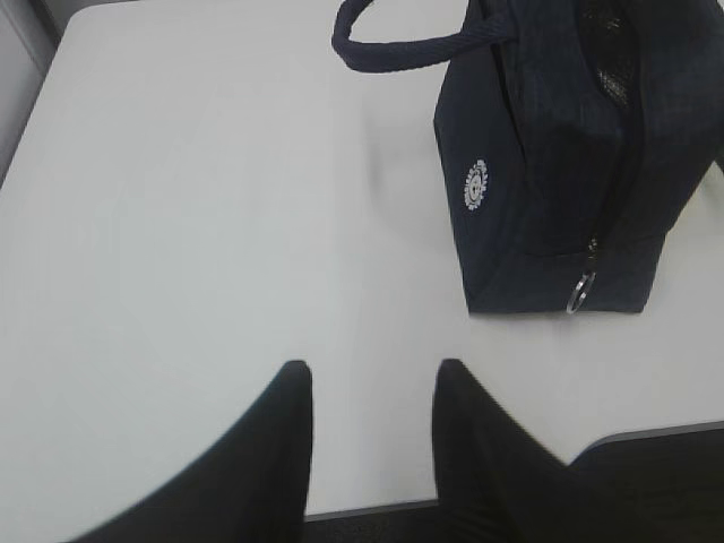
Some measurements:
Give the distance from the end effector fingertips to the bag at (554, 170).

208 millimetres

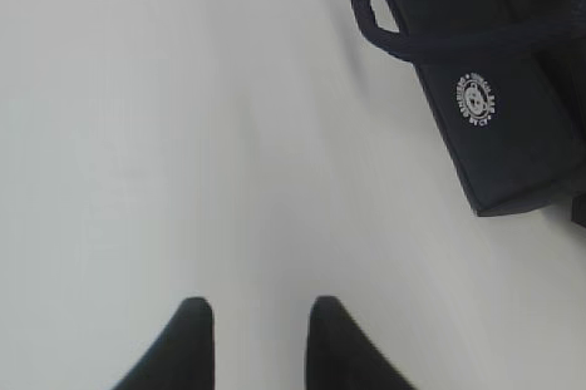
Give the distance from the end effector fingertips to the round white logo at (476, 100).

314 millimetres

